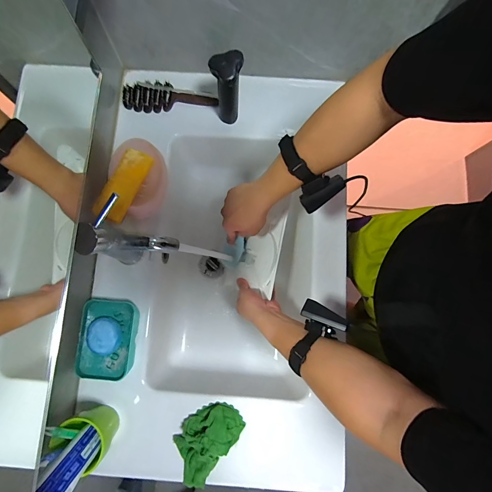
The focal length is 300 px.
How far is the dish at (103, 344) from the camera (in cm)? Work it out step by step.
Edge pixels: (105, 298), (105, 380)
Real size: about 14.9 cm
Size in pixels = 380 - 298 = 82 px
Distance from the camera = focal length * real size / size in pixels = 300 * 14.9 / 82 = 54.5 cm
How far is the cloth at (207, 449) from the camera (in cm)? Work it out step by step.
Edge pixels: (239, 411), (183, 484)
Real size: about 15.9 cm
Size in pixels = sqrt((239 - 183)^2 + (484 - 411)^2) = 92 px
Distance from the camera = focal length * real size / size in pixels = 300 * 15.9 / 92 = 51.8 cm
